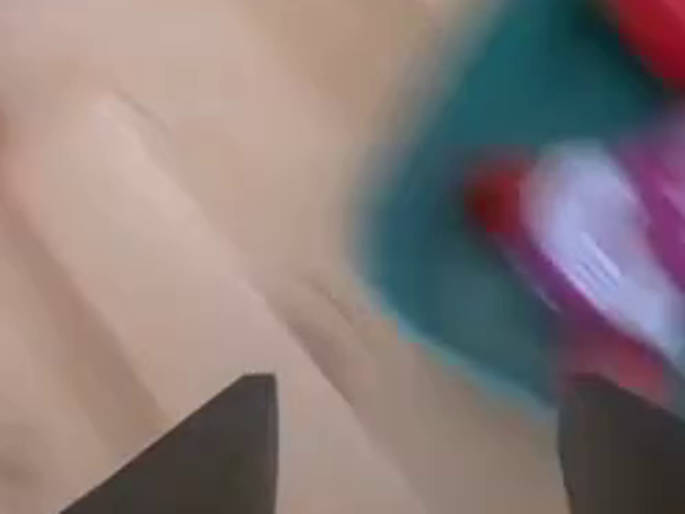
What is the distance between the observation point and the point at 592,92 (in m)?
0.254

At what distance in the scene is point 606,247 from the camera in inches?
7.93

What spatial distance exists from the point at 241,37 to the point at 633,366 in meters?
0.159

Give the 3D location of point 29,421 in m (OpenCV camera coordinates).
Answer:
(-0.090, 0.047, 0.259)

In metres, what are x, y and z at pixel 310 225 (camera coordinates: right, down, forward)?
(-0.009, -0.009, 0.263)

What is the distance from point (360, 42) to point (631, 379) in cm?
13.4

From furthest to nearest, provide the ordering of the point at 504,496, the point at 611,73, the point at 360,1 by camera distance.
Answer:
the point at 360,1 → the point at 611,73 → the point at 504,496

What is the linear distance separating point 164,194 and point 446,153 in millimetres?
93

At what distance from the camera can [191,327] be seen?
259 mm

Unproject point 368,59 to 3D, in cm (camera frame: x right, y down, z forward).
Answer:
(0.8, -6.1, 27.6)

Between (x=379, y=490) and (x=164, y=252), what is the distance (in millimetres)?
94

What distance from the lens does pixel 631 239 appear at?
205mm

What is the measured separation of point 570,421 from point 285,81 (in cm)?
19.5

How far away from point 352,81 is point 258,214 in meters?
0.050

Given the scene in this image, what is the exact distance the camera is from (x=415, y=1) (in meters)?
0.279

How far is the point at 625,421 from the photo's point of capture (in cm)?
9.1

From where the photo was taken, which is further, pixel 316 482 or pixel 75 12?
pixel 75 12

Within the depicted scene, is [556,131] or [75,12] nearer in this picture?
[556,131]

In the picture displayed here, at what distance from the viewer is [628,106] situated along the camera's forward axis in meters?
0.249

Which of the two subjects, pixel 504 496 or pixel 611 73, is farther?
pixel 611 73

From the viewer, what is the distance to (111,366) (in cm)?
26.0

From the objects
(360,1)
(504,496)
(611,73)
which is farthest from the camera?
(360,1)

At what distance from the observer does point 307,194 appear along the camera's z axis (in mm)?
265
